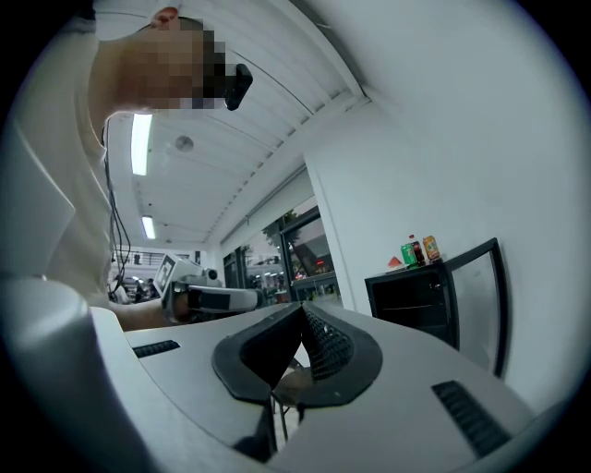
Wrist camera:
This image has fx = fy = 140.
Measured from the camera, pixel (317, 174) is 1.396 meters away.
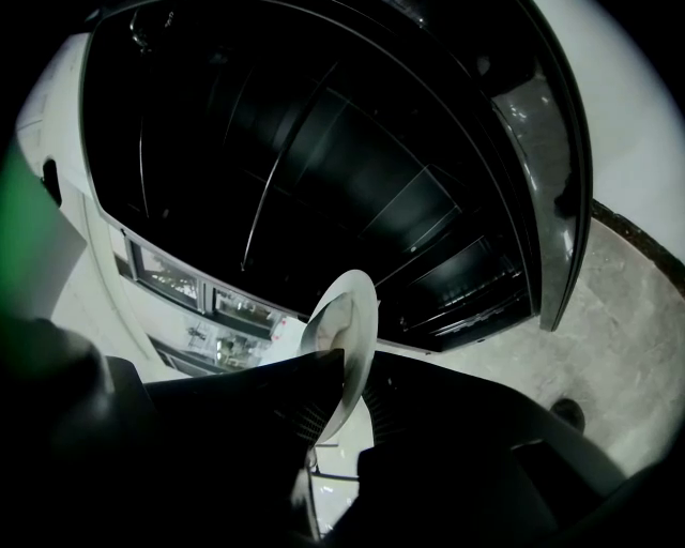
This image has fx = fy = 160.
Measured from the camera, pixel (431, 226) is 0.450 meters away.
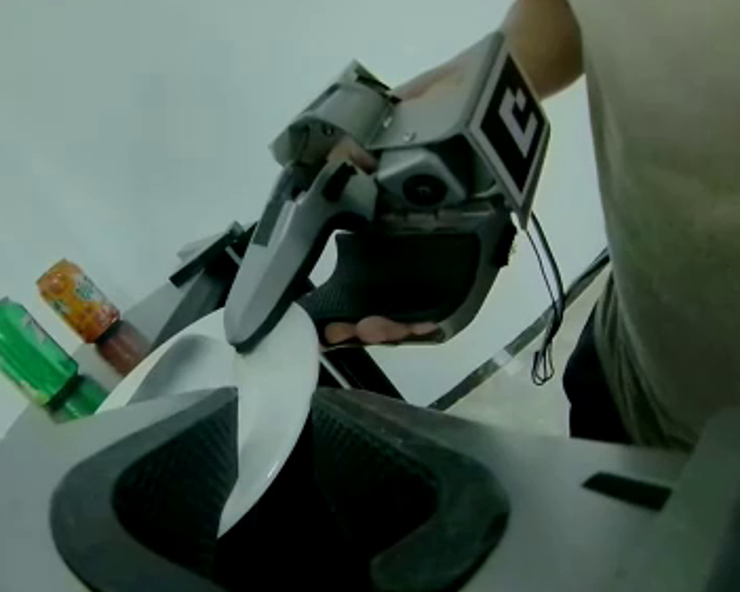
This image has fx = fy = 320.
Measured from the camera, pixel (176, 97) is 0.496 meters away.
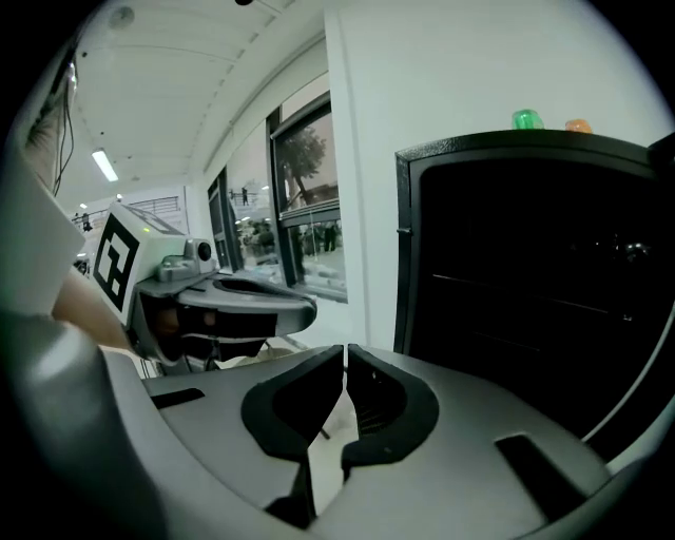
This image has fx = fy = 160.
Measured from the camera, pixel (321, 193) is 1.052 meters away.
